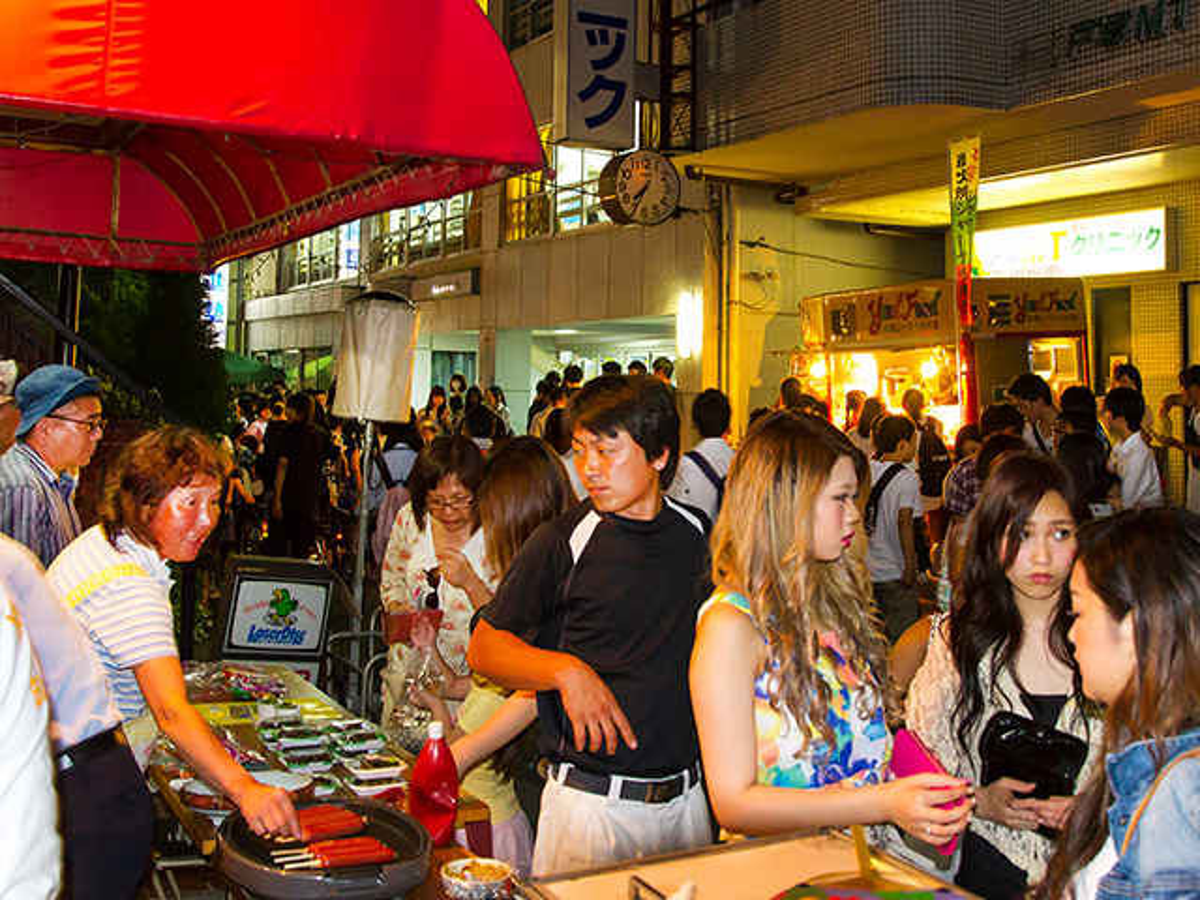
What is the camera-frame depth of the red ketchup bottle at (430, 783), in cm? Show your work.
Edges: (435, 720), (435, 846)
Actual size parallel to the image plane ≈ 34.1 cm
Apparent size = 846 - 720 = 126 px
Focal length ≈ 1060 px
Distance = focal length · actual size / apparent size = 1060 · 34.1 / 126 = 286.9 cm
